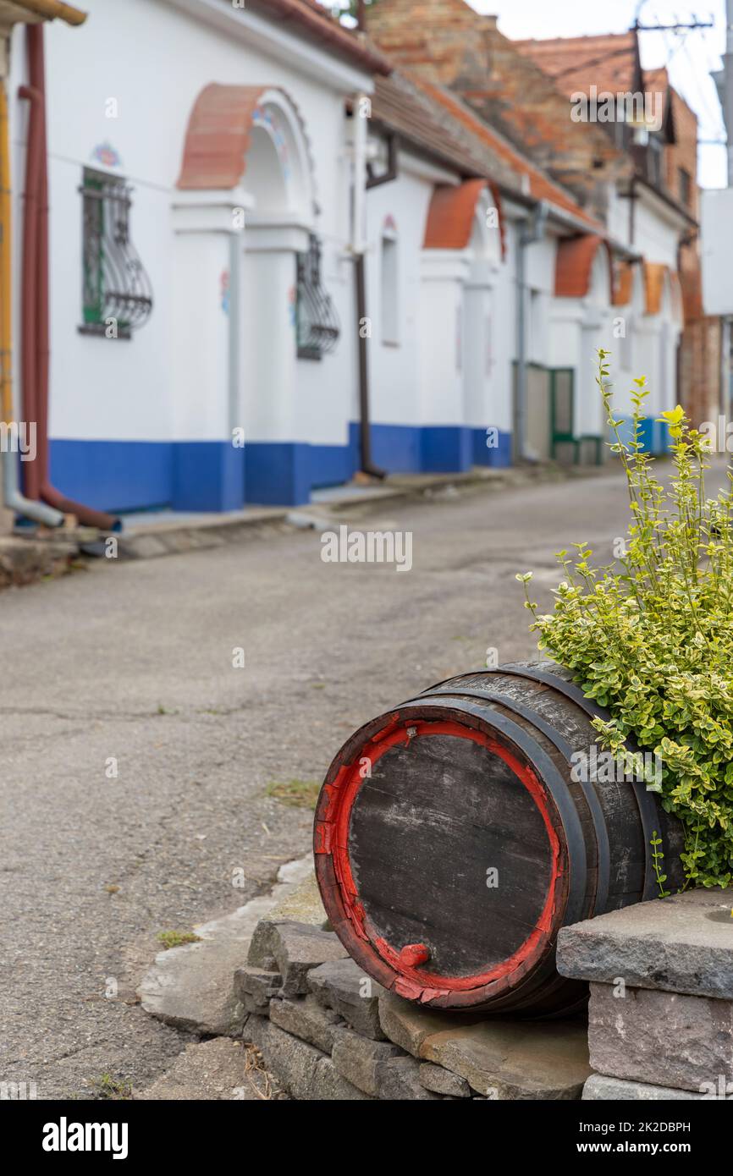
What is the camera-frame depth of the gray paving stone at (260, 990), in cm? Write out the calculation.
Edge pixels: (256, 967), (256, 1014)
Real size parallel to the image plane: about 11.7 cm
Size in pixels = 1014 - 967 = 47 px
Focal length: about 1520 px
Distance = focal length * real size / size in pixels = 1520 * 11.7 / 47 = 378.4 cm
